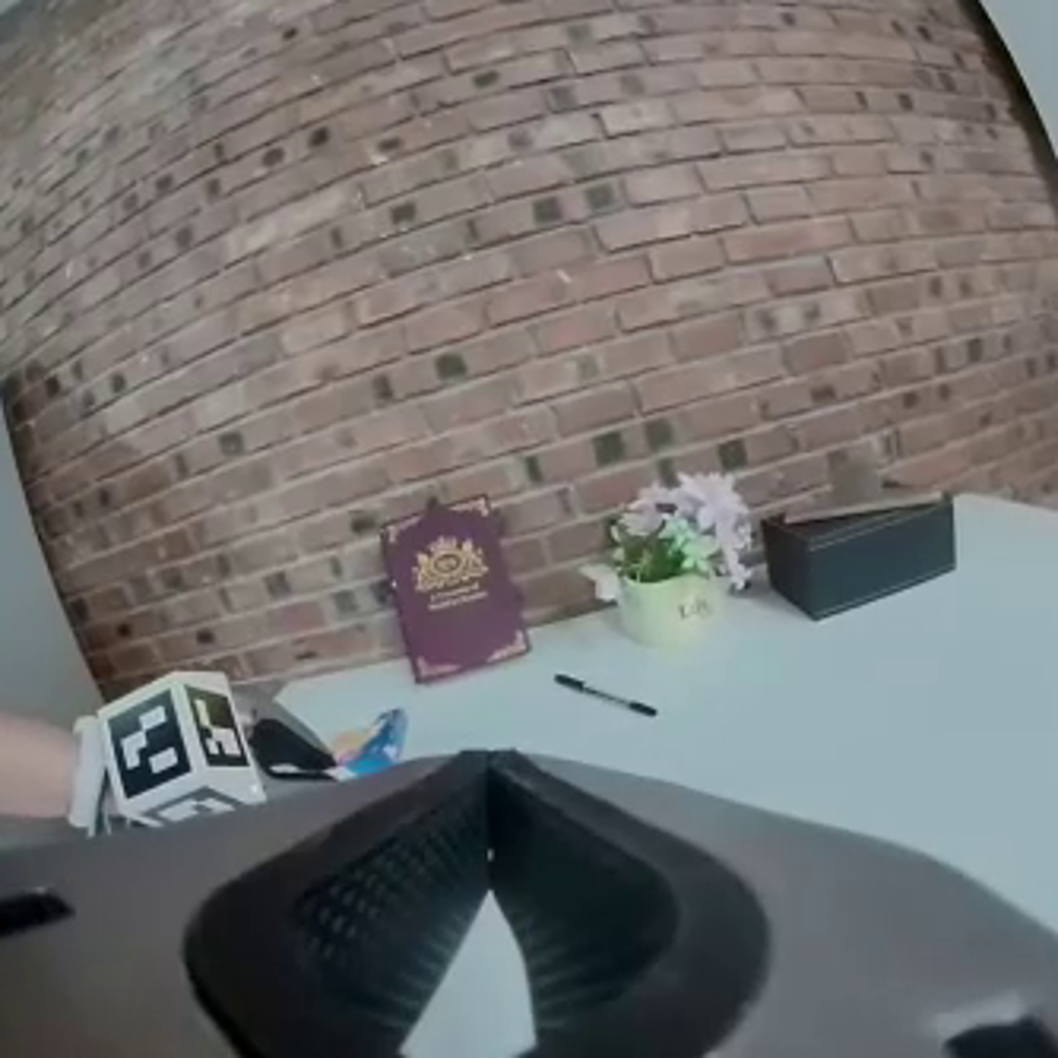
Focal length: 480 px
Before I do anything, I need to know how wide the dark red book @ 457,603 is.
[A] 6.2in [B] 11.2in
A
